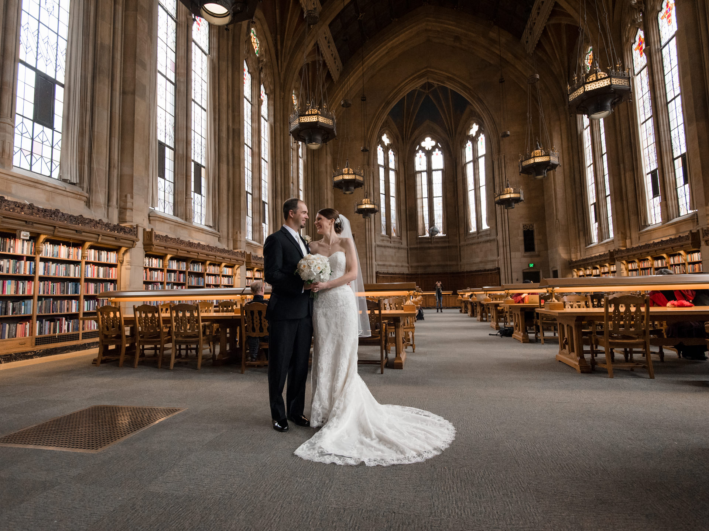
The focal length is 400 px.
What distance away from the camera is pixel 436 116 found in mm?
27331

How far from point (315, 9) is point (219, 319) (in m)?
15.3

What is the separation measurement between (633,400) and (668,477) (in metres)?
1.78

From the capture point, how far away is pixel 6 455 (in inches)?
88.6

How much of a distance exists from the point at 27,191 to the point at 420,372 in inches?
269

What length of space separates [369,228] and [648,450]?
21187 mm

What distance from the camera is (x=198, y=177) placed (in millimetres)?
11588

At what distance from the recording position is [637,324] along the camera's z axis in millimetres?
4404

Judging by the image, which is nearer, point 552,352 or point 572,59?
point 552,352

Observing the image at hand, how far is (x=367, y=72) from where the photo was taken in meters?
22.4

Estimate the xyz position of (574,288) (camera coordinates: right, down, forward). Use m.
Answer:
(3.47, 0.36, 6.44)

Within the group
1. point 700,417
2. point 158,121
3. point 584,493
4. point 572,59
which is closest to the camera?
point 584,493

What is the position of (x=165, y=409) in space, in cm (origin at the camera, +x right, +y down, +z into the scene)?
(-152, 116, 321)

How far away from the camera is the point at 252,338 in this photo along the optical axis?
5.38 m

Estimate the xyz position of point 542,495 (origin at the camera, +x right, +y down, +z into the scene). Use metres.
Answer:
(0.80, 0.99, 1.75)

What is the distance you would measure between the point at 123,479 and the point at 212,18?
7.20 metres

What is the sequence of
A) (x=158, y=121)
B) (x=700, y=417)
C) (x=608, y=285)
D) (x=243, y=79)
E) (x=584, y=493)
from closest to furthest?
(x=584, y=493), (x=700, y=417), (x=608, y=285), (x=158, y=121), (x=243, y=79)

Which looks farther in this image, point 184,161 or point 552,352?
point 184,161

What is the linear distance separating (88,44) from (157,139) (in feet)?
7.94

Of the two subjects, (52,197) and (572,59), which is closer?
(52,197)

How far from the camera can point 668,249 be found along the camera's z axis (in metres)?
11.1

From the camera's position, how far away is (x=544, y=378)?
14.7 feet

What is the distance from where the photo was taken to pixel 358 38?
21.2 meters
